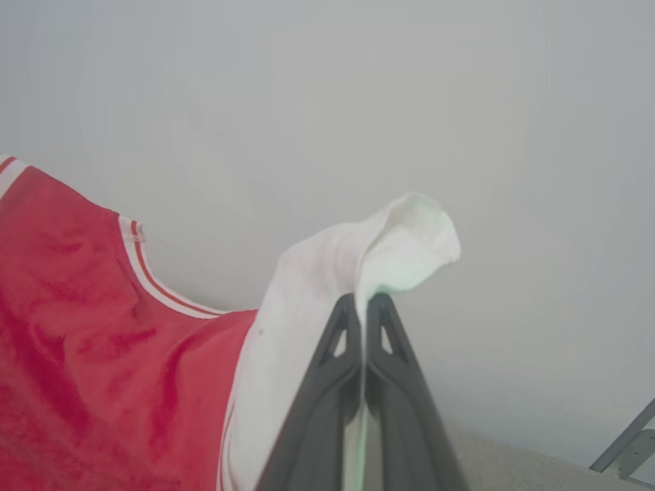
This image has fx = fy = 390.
Q1. Give me the range from the camera to the spot at (649, 120). Tell me briefly.
A1. Roughly 376 millimetres.

Q2. Give the range difference of the spot at (545, 443) relative to the spot at (176, 79). Tell me briefly.
A2. Estimated 124 millimetres.

Q3. Estimate how far from the lens the spot at (302, 214) is. Tell me briefly.
A3. About 567 millimetres.

